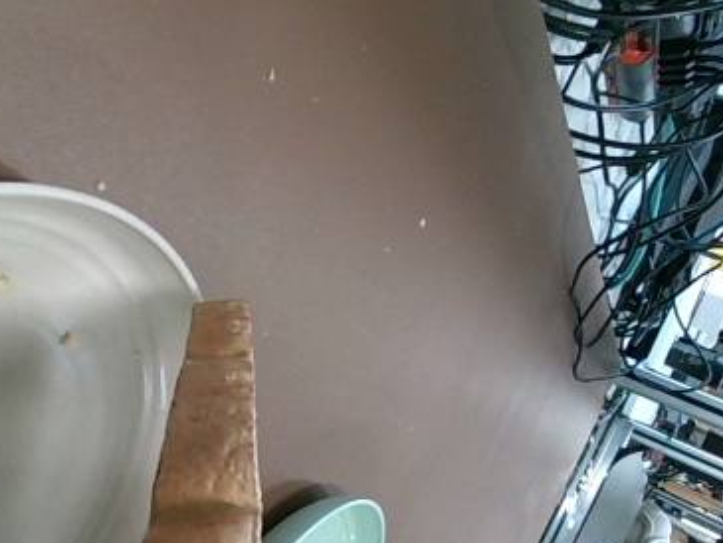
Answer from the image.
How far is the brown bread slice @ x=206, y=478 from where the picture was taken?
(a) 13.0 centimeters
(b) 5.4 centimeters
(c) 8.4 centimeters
(a)
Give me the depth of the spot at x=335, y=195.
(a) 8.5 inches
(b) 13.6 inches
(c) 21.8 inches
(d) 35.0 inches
(b)
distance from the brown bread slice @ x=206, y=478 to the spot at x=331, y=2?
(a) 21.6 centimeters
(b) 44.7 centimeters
(a)
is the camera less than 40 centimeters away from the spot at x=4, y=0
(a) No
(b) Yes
(b)
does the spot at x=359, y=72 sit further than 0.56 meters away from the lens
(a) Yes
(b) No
(b)
